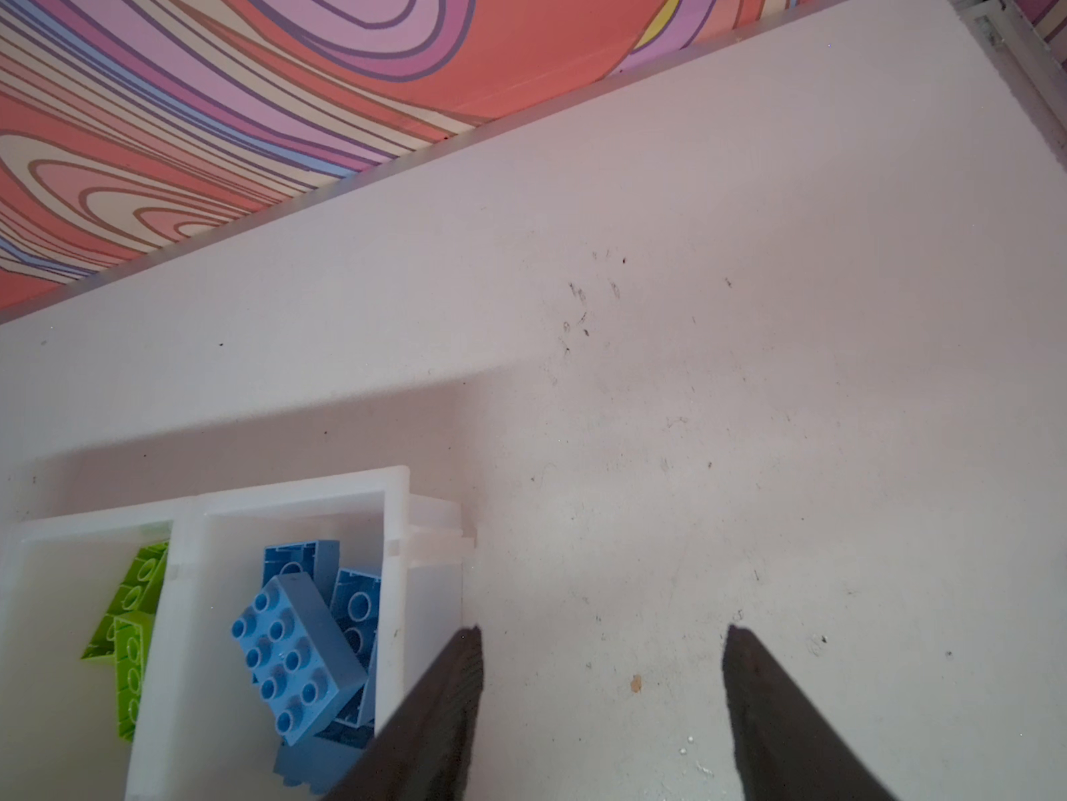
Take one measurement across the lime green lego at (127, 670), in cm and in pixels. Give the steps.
Physical span ≈ 7.1 cm
Opposite edges: (120, 736), (134, 611)
Span in the image = √((134 − 120)² + (736 − 611)²) = 126 px
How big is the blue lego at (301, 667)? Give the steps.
Physical span ≈ 6.6 cm
Opposite edges: (258, 593), (332, 719)
Span in the image = √((332 − 258)² + (719 − 593)²) = 146 px
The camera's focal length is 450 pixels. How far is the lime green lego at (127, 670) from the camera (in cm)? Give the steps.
Distance from the camera = focal length × physical span / span in the image = 450 × 7.1 / 126 = 25.4 cm
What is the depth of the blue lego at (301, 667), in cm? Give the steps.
Distance from the camera = focal length × physical span / span in the image = 450 × 6.6 / 146 = 20.3 cm
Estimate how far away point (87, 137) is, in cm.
34.8
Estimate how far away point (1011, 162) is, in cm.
27.6
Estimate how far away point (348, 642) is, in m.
0.228
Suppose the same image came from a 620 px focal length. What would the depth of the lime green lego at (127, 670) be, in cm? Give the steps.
Distance from the camera = focal length × physical span / span in the image = 620 × 7.1 / 126 = 34.9 cm
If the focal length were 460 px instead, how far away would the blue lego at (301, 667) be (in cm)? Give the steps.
Distance from the camera = focal length × physical span / span in the image = 460 × 6.6 / 146 = 20.8 cm
